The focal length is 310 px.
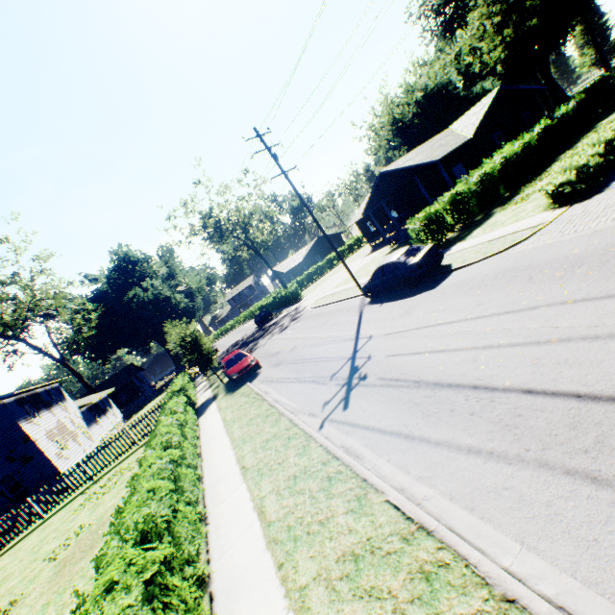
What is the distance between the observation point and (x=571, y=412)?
14.0 feet

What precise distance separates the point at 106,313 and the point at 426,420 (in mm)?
61847

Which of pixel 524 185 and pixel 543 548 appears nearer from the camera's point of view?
pixel 543 548

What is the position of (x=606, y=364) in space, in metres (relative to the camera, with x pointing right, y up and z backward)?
(4.46, -0.85, -4.59)

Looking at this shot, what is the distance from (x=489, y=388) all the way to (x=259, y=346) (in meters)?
23.1

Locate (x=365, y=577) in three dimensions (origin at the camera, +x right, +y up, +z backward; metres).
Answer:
(0.74, -3.42, -3.90)

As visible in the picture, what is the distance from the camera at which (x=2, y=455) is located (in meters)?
21.7

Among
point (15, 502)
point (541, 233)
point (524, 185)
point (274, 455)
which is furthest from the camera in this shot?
point (15, 502)

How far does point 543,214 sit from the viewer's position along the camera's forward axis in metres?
11.9

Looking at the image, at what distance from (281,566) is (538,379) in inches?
203

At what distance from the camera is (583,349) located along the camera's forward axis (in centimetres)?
510

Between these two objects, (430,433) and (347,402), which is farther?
(347,402)

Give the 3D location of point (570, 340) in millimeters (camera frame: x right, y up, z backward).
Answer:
(4654, -587, -5445)

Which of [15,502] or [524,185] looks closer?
[524,185]

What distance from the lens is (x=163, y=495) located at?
21.1 feet

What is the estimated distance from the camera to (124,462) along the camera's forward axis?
19.2 metres

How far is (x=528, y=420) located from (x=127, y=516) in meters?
7.37

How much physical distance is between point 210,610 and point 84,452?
29.7 metres

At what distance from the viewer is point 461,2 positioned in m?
39.3

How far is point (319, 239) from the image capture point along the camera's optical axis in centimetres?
6531

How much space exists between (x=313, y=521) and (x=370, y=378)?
171 inches

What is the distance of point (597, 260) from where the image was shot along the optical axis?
707 cm

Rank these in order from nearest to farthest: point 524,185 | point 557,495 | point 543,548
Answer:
1. point 543,548
2. point 557,495
3. point 524,185
